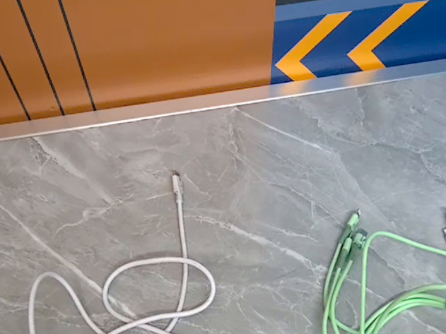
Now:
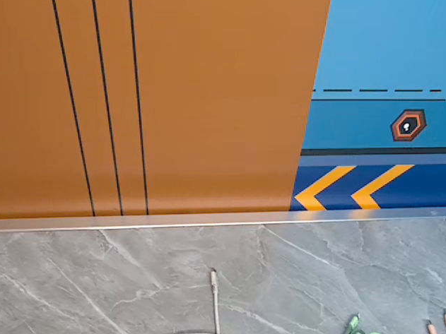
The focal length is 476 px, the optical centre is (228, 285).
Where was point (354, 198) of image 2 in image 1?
[351, 57]
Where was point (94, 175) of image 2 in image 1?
[15, 68]
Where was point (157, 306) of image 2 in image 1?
[109, 227]
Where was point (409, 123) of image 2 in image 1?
out of view
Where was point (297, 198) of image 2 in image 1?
[278, 65]
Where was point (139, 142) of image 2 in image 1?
[60, 13]
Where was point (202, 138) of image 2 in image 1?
out of view
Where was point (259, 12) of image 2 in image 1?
out of view
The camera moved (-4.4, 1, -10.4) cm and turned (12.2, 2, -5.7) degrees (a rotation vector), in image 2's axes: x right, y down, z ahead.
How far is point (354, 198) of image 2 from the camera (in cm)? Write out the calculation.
In image 1: (351, 57)
Lens distortion: small, but non-square pixels can throw off triangulation
Estimated depth ≈ 68.8 cm
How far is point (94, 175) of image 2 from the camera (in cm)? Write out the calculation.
In image 1: (15, 68)
Lens distortion: small, but non-square pixels can throw off triangulation
Estimated depth ≈ 61.2 cm
